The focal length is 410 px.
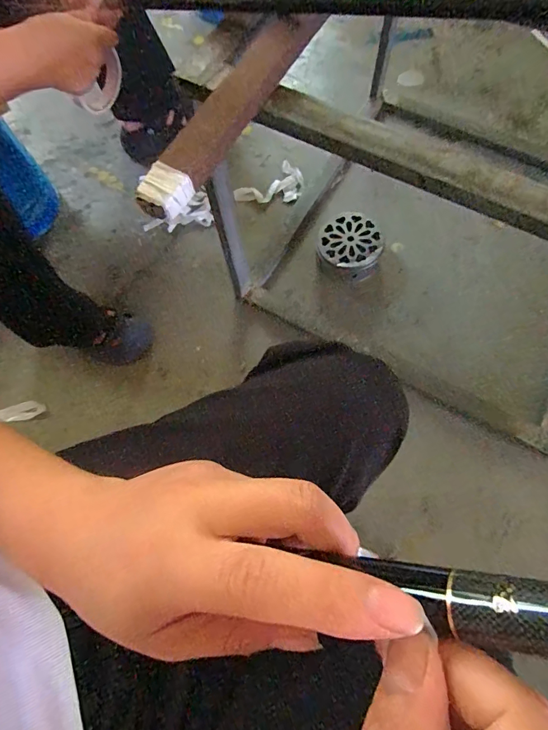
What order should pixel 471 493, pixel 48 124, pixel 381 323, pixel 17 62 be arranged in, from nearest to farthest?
pixel 17 62 → pixel 471 493 → pixel 381 323 → pixel 48 124

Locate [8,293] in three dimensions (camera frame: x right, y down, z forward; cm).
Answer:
(-48.0, -12.9, 74.3)

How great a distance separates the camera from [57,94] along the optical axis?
101.3 centimetres

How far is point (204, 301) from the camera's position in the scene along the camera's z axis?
890 millimetres

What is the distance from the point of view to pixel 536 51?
1.093 m

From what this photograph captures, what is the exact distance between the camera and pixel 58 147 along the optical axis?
104.4cm

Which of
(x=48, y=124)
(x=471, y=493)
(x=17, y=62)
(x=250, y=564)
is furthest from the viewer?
(x=48, y=124)

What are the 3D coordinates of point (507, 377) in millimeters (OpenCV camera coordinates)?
(461, 24, 814)

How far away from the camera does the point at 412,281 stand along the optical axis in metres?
0.895

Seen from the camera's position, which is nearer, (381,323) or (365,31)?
(381,323)

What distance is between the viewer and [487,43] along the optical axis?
44.02 inches

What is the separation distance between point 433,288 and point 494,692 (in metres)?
0.868

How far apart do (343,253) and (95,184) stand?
64.2 cm

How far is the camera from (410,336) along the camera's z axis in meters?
0.844

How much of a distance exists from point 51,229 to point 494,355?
40.81 inches

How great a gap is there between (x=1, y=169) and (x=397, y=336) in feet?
2.827

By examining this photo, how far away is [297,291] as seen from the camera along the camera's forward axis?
2.842 feet

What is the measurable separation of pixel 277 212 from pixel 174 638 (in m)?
0.918

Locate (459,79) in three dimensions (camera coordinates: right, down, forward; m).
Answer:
(0.539, -0.827, 1.194)

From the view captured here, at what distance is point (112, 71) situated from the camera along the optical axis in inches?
22.09

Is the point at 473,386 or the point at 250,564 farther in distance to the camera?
the point at 473,386

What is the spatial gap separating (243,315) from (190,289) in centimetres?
13.4

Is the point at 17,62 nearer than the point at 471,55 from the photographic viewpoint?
Yes
